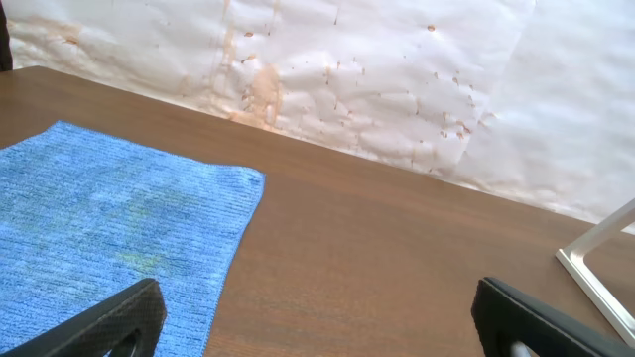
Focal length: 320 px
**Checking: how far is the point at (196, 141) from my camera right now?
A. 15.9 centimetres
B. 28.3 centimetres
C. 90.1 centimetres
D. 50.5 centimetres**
D

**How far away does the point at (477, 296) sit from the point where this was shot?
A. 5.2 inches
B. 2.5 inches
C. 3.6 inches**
C

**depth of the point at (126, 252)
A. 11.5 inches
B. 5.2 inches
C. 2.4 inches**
A

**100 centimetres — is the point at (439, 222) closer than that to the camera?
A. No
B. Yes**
B

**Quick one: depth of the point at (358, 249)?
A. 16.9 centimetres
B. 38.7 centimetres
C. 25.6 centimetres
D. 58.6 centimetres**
B

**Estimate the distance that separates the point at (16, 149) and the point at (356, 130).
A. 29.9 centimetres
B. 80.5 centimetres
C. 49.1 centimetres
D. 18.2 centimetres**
C

